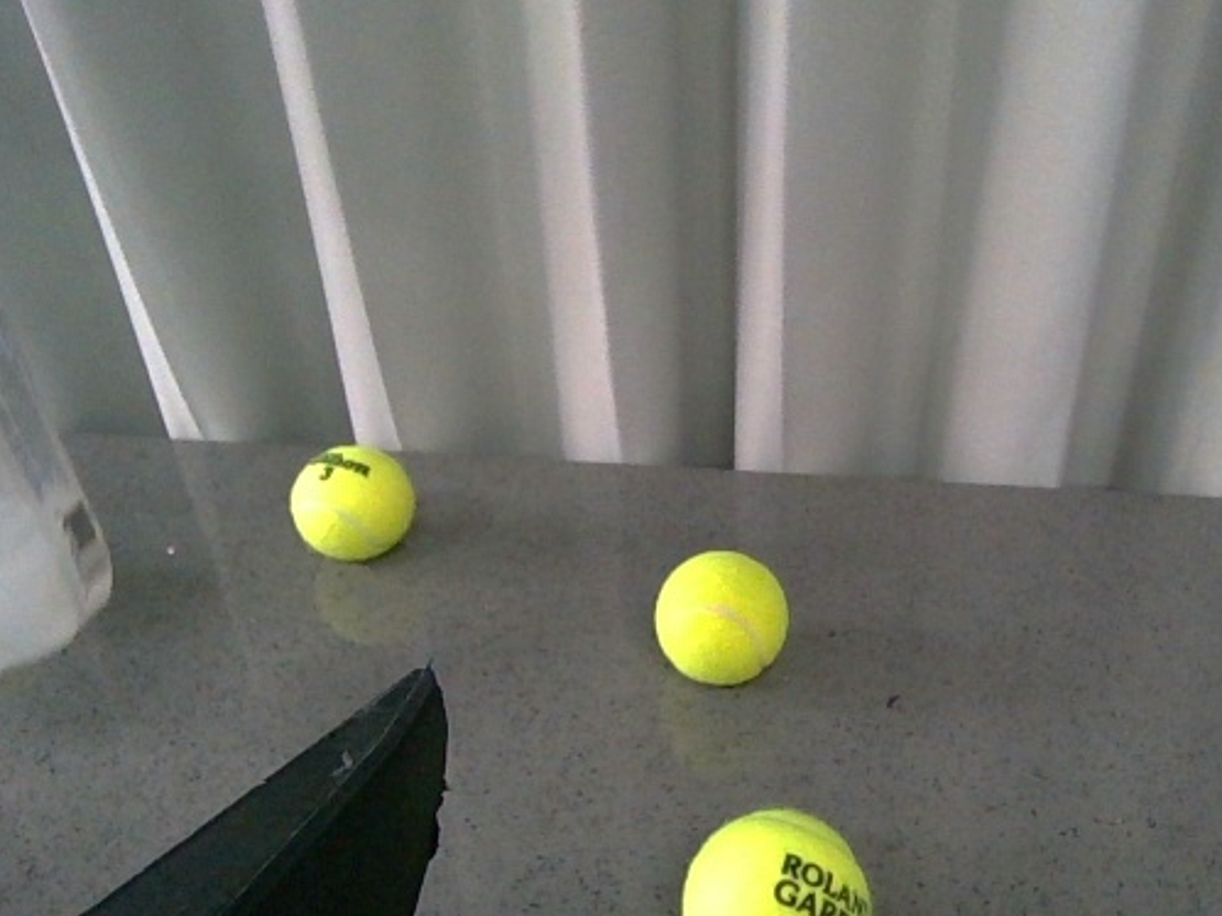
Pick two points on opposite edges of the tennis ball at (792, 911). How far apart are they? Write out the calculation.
True size ≈ 6.5 cm
Edge pixels: (684, 911), (870, 911)
Size in the image = 870 - 684 = 186 px
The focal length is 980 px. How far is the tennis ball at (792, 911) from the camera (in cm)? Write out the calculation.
Depth = focal length × true size / size in the image = 980 × 6.5 / 186 = 34.2 cm
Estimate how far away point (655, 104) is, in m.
0.59
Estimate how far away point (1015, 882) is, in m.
0.40
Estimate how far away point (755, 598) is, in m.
0.48
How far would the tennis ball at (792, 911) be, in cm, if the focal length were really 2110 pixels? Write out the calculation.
Depth = focal length × true size / size in the image = 2110 × 6.5 / 186 = 73.7 cm
